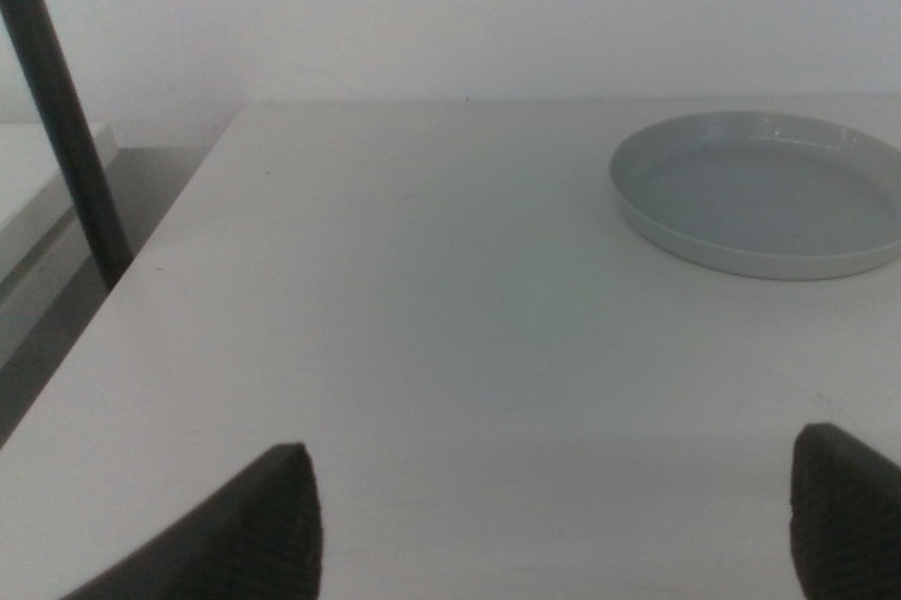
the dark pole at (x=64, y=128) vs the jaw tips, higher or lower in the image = higher
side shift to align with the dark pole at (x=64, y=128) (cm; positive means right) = -24.3
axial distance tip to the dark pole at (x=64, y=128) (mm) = 304
